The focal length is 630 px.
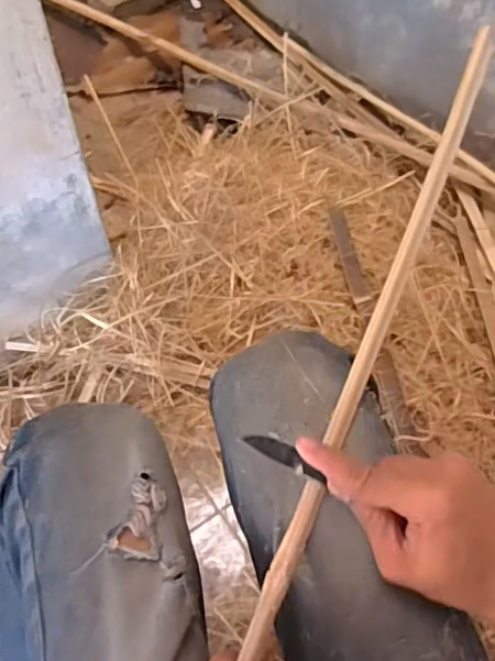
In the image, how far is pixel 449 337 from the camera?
3.132 feet

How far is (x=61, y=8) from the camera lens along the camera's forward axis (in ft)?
4.705

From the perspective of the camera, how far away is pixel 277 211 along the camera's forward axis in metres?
1.053

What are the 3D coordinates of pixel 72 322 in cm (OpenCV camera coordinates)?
(-25.8, -1.1, 93.4)

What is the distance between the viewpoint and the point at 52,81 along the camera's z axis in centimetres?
68.9

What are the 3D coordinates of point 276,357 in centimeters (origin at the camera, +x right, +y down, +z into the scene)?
(2.1, 2.0, 45.4)

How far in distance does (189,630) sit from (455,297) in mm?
705

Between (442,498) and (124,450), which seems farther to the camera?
(124,450)

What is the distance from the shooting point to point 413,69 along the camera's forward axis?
1198mm

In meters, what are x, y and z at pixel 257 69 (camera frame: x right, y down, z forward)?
(0.022, -0.553, 1.350)

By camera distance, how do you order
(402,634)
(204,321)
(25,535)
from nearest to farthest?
(402,634)
(25,535)
(204,321)

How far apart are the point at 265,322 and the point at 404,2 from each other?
0.646m

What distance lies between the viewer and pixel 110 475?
44.3 cm

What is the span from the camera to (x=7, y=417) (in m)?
0.894

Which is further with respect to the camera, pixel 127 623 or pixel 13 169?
pixel 13 169

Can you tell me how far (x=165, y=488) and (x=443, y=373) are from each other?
588mm

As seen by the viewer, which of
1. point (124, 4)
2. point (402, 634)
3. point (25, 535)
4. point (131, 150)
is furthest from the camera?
point (124, 4)

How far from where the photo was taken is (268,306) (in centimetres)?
102.3

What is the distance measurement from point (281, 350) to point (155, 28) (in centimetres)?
120.1

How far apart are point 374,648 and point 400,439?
0.489 metres

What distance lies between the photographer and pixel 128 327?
0.948 meters

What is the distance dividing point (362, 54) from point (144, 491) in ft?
3.662

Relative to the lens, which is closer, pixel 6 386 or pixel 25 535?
pixel 25 535
